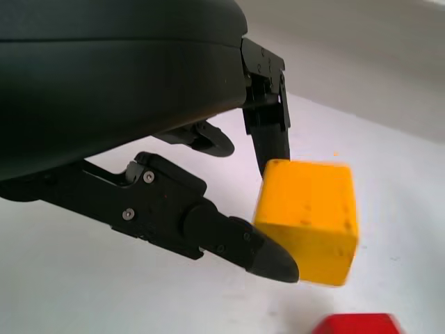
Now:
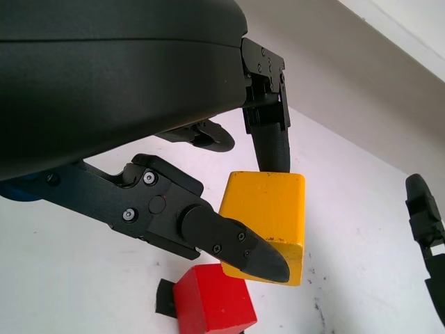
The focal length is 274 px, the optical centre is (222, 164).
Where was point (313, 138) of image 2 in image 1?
[422, 156]
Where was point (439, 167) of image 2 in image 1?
out of view
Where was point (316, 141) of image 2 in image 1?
[426, 160]
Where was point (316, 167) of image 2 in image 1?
[436, 189]
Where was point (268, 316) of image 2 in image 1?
out of view
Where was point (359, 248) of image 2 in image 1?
out of view
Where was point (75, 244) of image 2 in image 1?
[170, 282]
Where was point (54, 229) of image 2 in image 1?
[148, 265]
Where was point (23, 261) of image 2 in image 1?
[119, 299]
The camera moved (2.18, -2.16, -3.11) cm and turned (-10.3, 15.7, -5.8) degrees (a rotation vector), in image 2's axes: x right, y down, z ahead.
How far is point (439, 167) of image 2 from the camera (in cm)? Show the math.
Match in image 1: out of view, so can't triangulate
Depth by eye ≈ 72.1 cm
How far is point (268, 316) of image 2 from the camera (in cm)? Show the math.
Match in image 1: out of view, so can't triangulate
Depth by eye ≈ 26.1 cm
